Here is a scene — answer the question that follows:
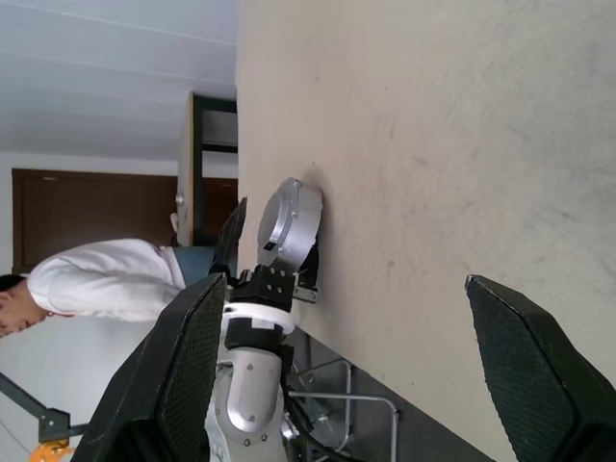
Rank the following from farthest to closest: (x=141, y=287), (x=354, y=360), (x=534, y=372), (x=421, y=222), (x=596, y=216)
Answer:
(x=141, y=287), (x=354, y=360), (x=421, y=222), (x=596, y=216), (x=534, y=372)

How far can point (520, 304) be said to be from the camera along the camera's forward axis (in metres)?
0.08

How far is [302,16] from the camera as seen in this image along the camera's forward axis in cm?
37.0

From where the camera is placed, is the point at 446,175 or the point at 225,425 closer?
the point at 446,175

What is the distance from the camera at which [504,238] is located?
17.5cm

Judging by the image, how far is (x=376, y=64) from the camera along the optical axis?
0.853 ft

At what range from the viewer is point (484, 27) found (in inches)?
7.05

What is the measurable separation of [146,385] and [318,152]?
0.31 m

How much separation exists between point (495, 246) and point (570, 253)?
0.03 m

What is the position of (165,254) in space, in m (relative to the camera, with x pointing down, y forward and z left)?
(0.079, 1.248, 0.449)

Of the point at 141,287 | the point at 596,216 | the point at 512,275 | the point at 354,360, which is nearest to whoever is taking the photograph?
the point at 596,216

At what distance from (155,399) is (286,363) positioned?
0.25 meters

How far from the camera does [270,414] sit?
272 mm

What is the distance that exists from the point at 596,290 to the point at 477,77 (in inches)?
4.27

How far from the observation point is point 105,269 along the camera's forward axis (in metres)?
1.17

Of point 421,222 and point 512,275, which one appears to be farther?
point 421,222

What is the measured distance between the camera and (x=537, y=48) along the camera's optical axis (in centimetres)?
15.6

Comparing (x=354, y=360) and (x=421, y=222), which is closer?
(x=421, y=222)

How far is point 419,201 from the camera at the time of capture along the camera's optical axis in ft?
0.75

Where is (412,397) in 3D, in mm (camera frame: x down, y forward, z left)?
(104, 237, -68)

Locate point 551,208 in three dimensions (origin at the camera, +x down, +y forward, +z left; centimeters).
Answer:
(-0.9, 15.4, -10.1)

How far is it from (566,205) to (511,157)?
0.03m

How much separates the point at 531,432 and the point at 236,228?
0.28 meters
